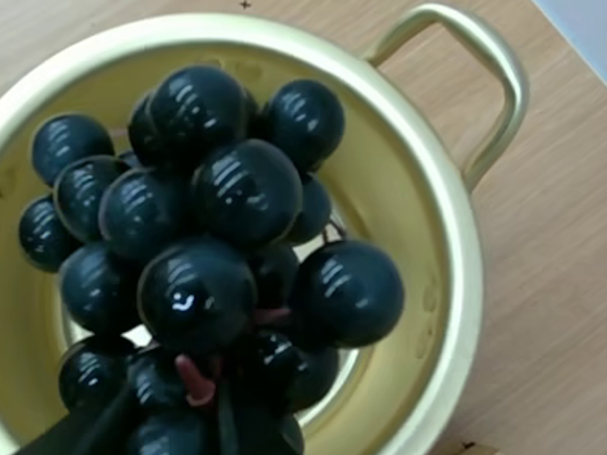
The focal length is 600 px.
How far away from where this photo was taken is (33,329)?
201 mm

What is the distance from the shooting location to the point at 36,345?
200 mm

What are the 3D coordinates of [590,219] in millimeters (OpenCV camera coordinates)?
(124, -3, 273)

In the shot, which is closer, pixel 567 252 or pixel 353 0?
pixel 567 252

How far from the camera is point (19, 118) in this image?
0.602 feet

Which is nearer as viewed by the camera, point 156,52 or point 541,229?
point 156,52

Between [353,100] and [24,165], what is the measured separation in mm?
109

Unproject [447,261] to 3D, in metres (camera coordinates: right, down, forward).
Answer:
(0.042, 0.010, 0.180)

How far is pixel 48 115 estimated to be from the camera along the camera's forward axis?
7.45 inches

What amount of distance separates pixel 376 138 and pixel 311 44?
0.038 meters

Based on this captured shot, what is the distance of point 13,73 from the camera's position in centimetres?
26.3

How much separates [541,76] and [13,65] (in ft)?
0.799

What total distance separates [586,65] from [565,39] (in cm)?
1.6

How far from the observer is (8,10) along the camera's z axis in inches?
10.67

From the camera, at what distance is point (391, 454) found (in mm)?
164

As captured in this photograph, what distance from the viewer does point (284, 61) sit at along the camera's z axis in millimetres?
198
